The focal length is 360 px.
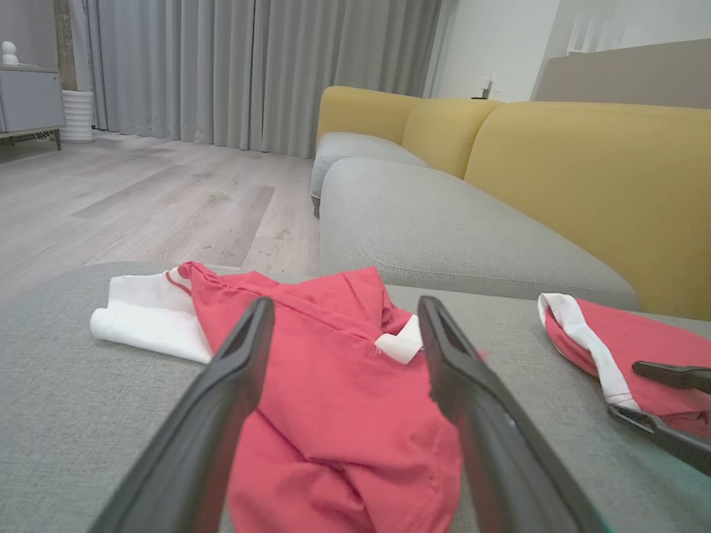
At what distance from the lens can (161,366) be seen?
9.44 inches

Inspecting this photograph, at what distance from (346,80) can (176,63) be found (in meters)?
1.471

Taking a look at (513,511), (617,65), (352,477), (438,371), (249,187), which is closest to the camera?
(513,511)

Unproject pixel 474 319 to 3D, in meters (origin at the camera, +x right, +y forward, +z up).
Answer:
(0.121, 0.370, -0.054)

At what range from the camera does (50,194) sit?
1558 mm

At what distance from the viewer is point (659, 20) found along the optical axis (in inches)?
54.71

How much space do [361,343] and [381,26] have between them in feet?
11.896

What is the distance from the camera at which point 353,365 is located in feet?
0.738

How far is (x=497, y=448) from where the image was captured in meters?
0.068

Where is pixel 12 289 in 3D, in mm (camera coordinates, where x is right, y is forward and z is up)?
(-894, 889, -58)

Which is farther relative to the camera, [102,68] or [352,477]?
[102,68]

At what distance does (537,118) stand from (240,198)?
1.413m

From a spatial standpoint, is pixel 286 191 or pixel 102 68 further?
pixel 102 68

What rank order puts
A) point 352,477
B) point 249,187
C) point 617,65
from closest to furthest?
1. point 352,477
2. point 617,65
3. point 249,187

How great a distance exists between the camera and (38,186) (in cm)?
163.4

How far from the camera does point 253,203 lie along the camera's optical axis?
1.886 m

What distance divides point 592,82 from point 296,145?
2.597 metres

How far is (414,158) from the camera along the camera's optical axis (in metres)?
1.889

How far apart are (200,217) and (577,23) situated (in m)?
1.834

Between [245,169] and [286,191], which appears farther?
[245,169]

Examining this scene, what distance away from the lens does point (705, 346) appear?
0.977ft

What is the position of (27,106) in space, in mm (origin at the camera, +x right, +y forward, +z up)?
(-1837, 1933, 903)

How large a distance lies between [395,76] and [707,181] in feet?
10.332
